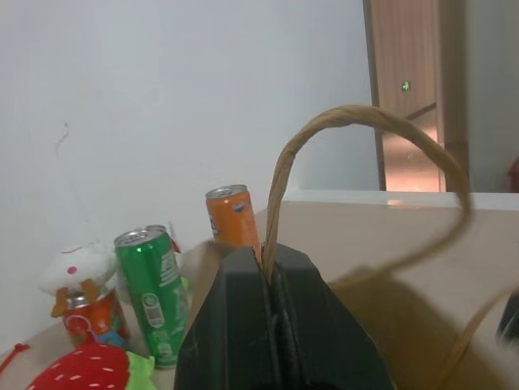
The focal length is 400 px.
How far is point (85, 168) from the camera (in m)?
0.586
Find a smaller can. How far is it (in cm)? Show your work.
Pixel: (98, 321)
Edge pixels: (63, 319), (123, 319)
Span in pixels = 123 − 63 = 60 px
Physical span ≈ 6.2 cm
Distance from the camera = focal length × physical span / span in pixels = 400 × 6.2 / 60 = 41.3 cm
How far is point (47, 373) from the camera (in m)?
0.373
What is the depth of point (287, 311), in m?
0.067
